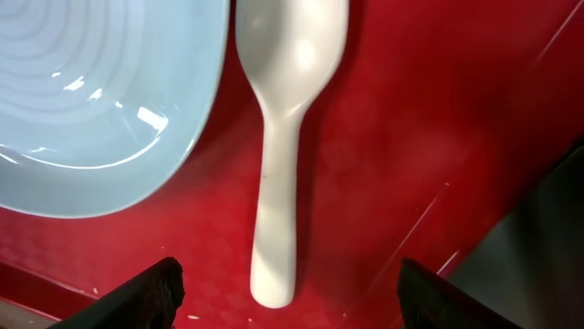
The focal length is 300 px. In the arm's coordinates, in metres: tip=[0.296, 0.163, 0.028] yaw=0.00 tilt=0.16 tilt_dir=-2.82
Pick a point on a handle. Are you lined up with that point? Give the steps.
Handle: at (276, 219)
Where the gripper would land: (302, 205)
Offset right in the image: about -0.010 m
Offset up in the image: about -0.002 m
Image right, in the arm's axes = (cos(yaw), sin(yaw)) = (cos(0.00), sin(0.00)) = (1.000, 0.000)
Image up, in the arm's axes = (-sin(yaw), cos(yaw)) = (0.000, 1.000)
Move = offset right * image right + offset up * image up = -0.010 * (1.000, 0.000) + (-0.002) * (0.000, 1.000) = (-0.010, -0.002) m
New position = tip + move = (0.296, 0.163) + (-0.010, -0.002) = (0.286, 0.161) m
Distance to move = sqrt((-0.010)^2 + (-0.002)^2) = 0.010 m
Lined up (within 0.02 m)? 0.010 < 0.02, so yes
